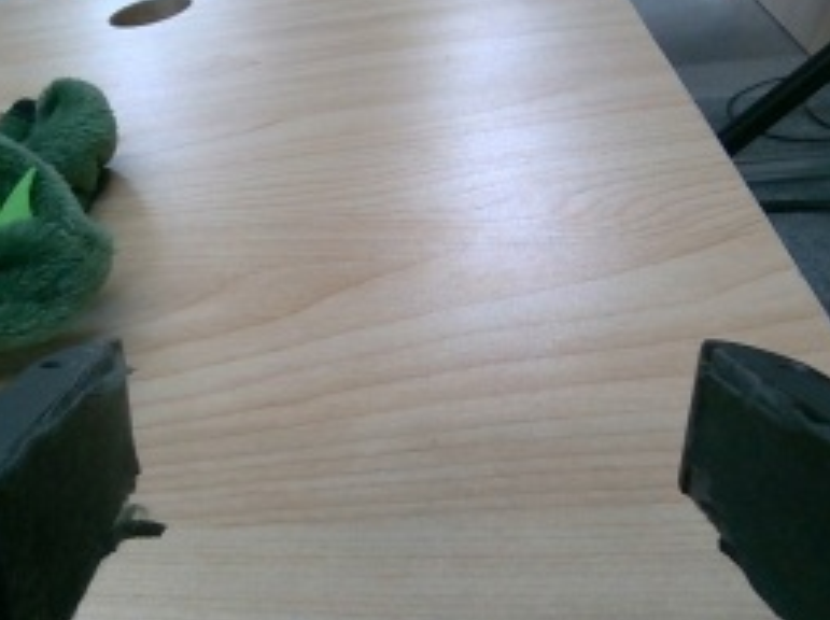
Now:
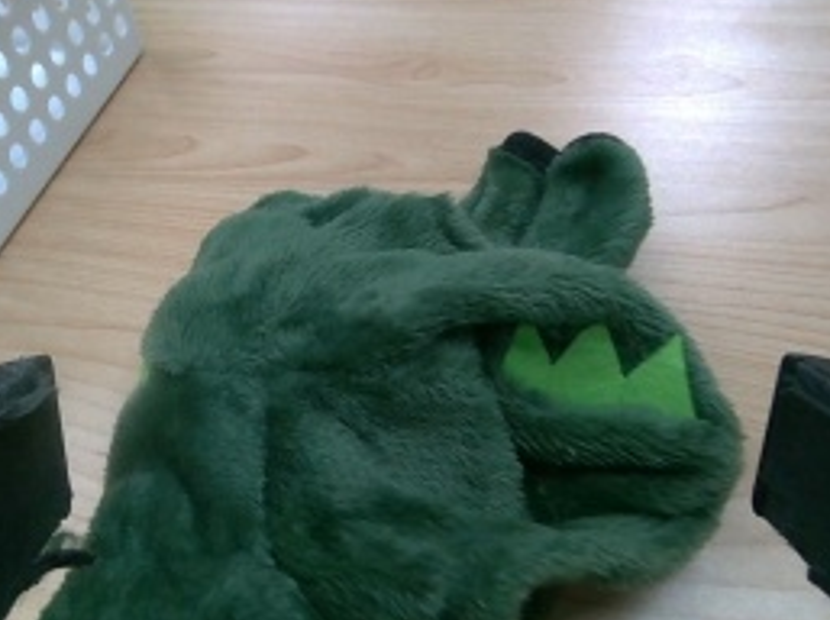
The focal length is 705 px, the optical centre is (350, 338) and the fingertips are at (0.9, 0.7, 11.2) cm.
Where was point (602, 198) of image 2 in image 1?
[52, 117]
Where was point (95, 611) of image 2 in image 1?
out of view
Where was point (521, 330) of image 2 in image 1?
out of view
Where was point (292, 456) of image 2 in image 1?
out of view
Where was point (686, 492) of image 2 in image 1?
[21, 280]
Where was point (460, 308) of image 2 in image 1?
out of view
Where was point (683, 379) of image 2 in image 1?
[26, 194]
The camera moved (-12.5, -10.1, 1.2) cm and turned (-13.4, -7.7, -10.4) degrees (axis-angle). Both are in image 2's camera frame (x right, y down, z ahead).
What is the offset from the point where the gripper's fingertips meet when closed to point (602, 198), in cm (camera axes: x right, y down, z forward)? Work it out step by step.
Match in image 1: (52, 117)
Lens distortion: small
Corrected for the turn = (52, 117) rotated by (13.4, 7.7, 10.4) degrees = (193, -114)
Parallax in x = 193 - 602 = -409 px
Pixels from centre = 193 - 350 = -157 px
Depth = (focal length × move right - pixels from centre × move ahead) / parallax = (705 × (-12.5) - (-157) × 1.2) / (-409) = (-8812.5 - (-188.4)) / (-409) = -8624.1 / (-409) = 21.1 cm
Right of the camera = (x - centre x) × depth / focal length = (602 - 350) × 21.1 / 705 = 7.5 cm
Down from the camera = (y - centre y) × depth / focal length = (198 - 338) × 21.1 / 705 = -4.2 cm
Offset = (right, down, depth) - fingertips = (7.5, -4.2, 21.1) - (0.9, 0.7, 11.2) = (6.6, -4.9, 9.9) cm
Would the fingertips close on that exact spot? no
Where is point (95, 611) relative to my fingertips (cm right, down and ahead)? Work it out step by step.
Match in image 1: out of view, so can't triangulate
Estimated depth ≈ 14.8 cm
Right of the camera = (x - centre x) × depth / focal length = (95 - 350) × 14.8 / 705 = -5.4 cm
Down from the camera = (y - centre y) × depth / focal length = (611 - 338) × 14.8 / 705 = 5.7 cm
Offset = (right, down, depth) - fingertips = (-5.4, 5.7, 14.8) - (0.9, 0.7, 11.2) = (-6.3, 5.0, 3.6) cm
Would the fingertips close on that exact spot? no
